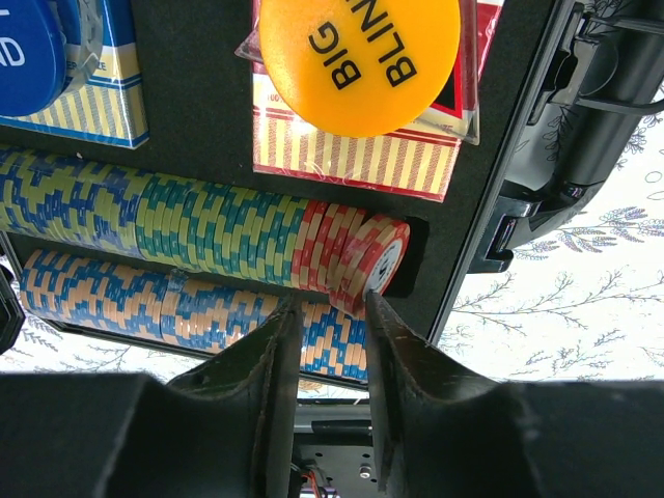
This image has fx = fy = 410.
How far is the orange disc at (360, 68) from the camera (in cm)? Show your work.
Physical size ≈ 4.6 cm
Endpoints: (267, 68), (451, 68)
Size in the image = 451 - 267 = 184 px
Depth = focal length × physical size / size in the image = 410 × 4.6 / 184 = 10.2 cm
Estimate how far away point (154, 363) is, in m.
0.314
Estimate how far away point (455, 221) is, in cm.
14.7
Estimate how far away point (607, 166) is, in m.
0.162
